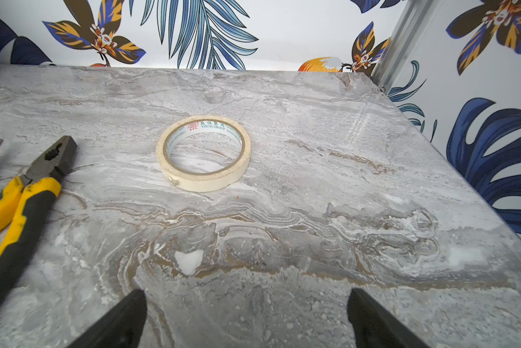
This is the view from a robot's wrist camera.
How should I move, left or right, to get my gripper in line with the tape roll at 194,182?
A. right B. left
B.
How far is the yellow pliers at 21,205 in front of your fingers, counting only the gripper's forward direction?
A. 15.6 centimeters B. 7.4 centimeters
B.
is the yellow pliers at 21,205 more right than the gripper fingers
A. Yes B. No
B.
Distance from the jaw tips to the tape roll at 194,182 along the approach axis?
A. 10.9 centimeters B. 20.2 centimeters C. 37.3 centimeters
A.
